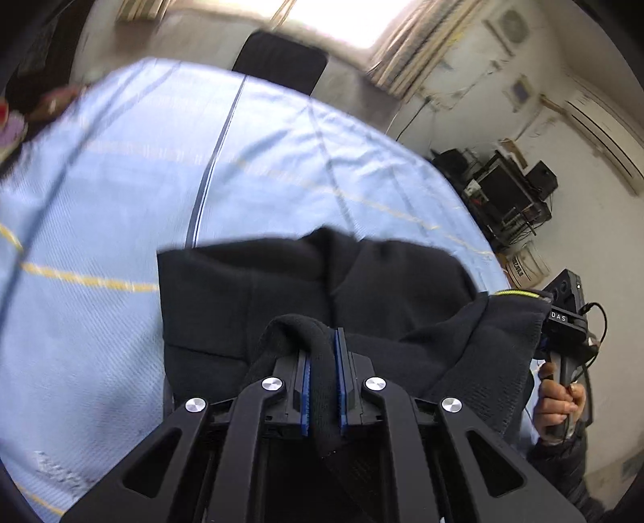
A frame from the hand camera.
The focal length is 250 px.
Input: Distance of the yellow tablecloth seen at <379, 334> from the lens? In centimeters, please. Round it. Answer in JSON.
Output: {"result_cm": null}
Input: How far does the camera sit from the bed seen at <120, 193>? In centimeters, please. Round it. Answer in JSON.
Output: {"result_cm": 14}
